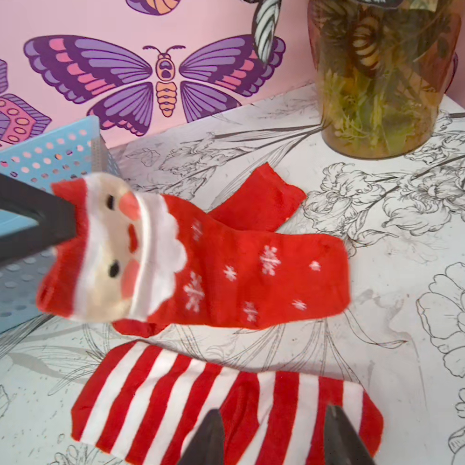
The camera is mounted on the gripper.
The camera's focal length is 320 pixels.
Packing a shelf left to right in the order shown in the photo, does the red snowflake sock @ (245, 273) go in before or after the red-white striped sock @ (172, 399)?
After.
If you flipped this picture across its horizontal axis, on which side of the red-white striped sock @ (172, 399) would the red snowflake sock @ (245, 273) be: left or right?
Right.
Discarding the one that sits higher in the picture, which of the red-white striped sock @ (172, 399) or the red snowflake sock @ (245, 273) is kept?
The red-white striped sock.
